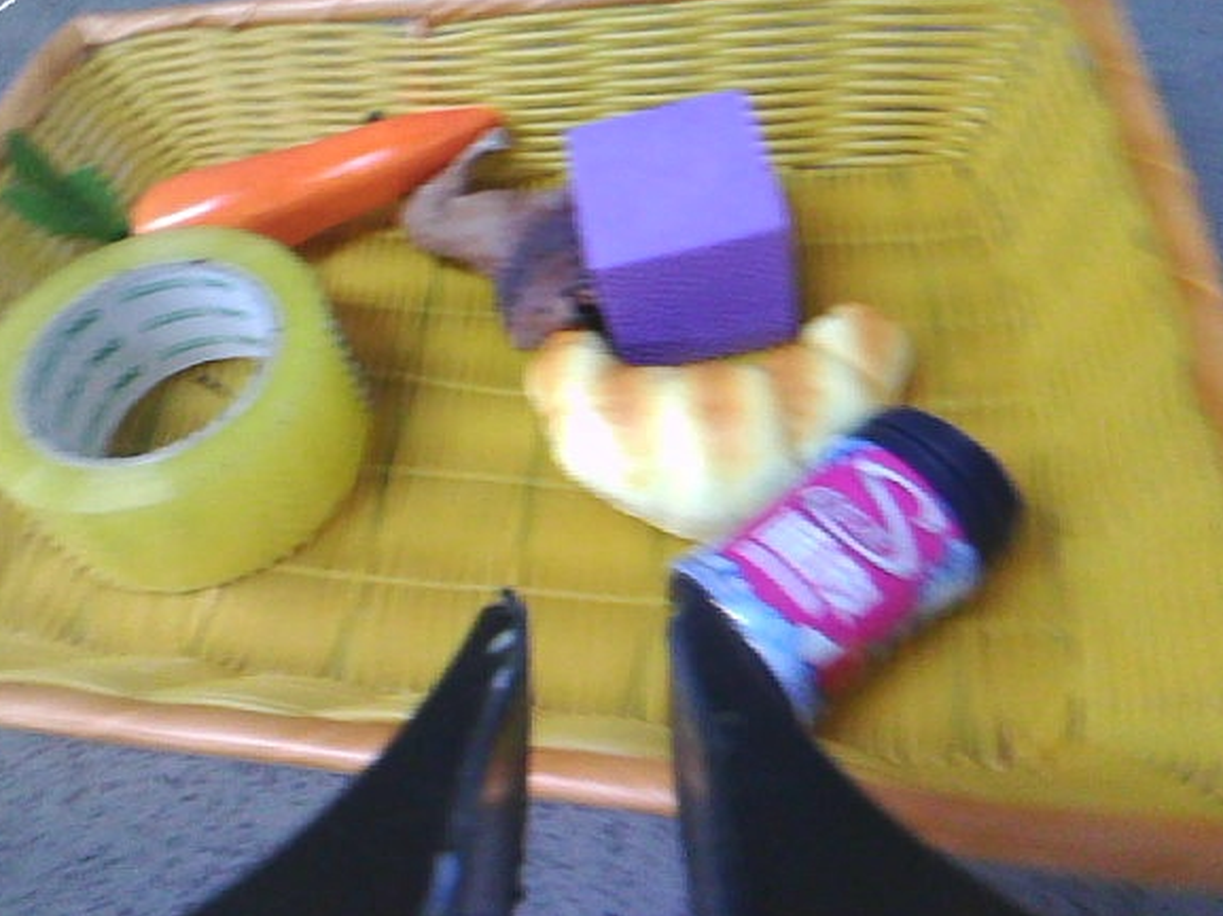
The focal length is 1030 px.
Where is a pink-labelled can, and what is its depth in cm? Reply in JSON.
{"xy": [855, 554], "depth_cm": 24.4}
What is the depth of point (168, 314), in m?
0.359
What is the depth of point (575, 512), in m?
0.321
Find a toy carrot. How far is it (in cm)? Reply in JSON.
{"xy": [314, 170], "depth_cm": 38.2}
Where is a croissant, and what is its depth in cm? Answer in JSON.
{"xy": [717, 418], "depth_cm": 28.4}
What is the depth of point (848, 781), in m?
0.078
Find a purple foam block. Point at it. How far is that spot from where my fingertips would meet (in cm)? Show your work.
Where the fingertips would meet: pixel (592, 675), depth ≈ 11.7 cm
Purple foam block: pixel (683, 225), depth ≈ 30.4 cm
Ahead = object depth − fingertip depth = 30.4 − 11.7 = 18.7 cm
Right of the fingertips ≈ 2.8 cm
Down from the fingertips ≈ -8.1 cm
Total distance = √(ahead² + right² + down²) = √(18.7² + 2.8² + (-8.1)²) = 20.6 cm
